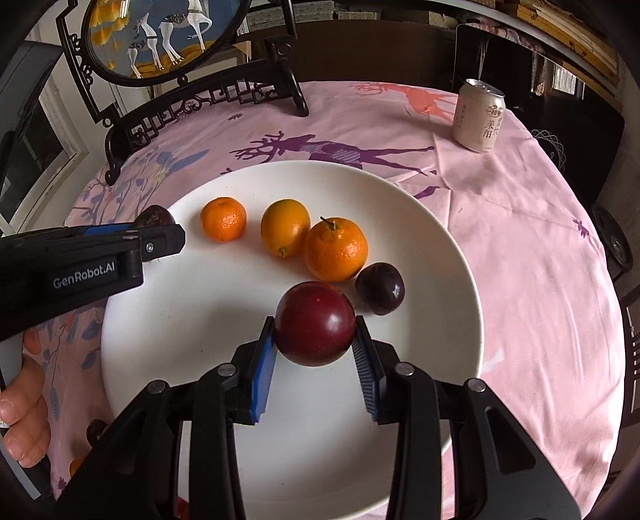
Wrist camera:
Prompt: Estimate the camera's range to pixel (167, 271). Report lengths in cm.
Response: 17.6

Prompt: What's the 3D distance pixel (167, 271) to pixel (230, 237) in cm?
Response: 6.4

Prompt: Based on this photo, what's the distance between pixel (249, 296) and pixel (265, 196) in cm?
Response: 8.6

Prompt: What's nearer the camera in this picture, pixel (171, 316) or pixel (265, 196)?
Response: pixel (171, 316)

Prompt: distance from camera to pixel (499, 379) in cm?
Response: 11.4

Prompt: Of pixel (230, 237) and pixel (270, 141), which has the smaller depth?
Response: pixel (230, 237)

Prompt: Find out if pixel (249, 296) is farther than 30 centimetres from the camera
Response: No

